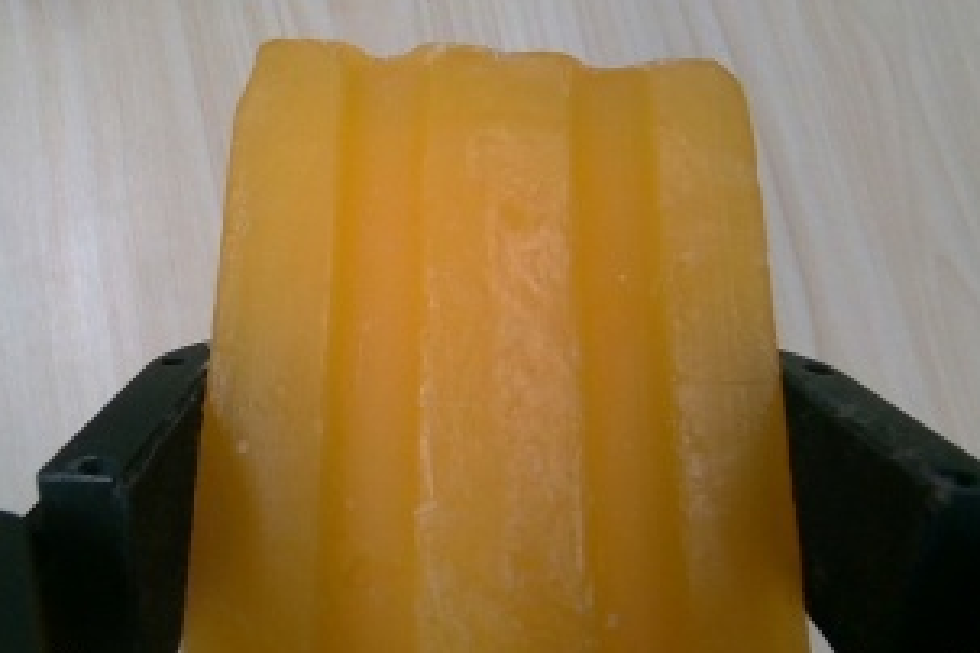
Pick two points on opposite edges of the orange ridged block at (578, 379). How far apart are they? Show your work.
Physical span ≈ 6.4 cm
Edge pixels: (211, 379), (777, 379)
Span in the image = 777 − 211 = 566 px
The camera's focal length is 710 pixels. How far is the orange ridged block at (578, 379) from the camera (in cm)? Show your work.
Distance = focal length × physical span / span in the image = 710 × 6.4 / 566 = 8.0 cm
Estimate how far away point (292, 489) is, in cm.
7.5
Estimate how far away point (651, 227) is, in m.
0.080
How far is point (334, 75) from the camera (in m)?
0.085
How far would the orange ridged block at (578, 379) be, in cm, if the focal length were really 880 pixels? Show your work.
Distance = focal length × physical span / span in the image = 880 × 6.4 / 566 = 10.0 cm
